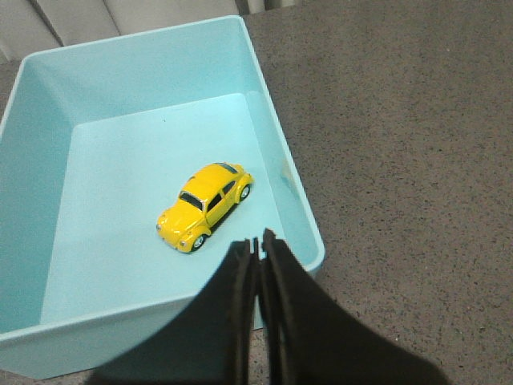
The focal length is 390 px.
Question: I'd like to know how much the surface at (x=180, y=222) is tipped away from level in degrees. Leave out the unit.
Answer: 13

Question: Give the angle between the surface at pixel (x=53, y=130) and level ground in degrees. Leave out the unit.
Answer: 87

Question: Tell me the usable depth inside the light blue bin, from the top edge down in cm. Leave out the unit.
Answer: 10

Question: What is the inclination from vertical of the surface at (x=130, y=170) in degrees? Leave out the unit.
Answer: 90

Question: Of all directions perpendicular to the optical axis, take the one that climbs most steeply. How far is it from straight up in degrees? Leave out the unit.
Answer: 52

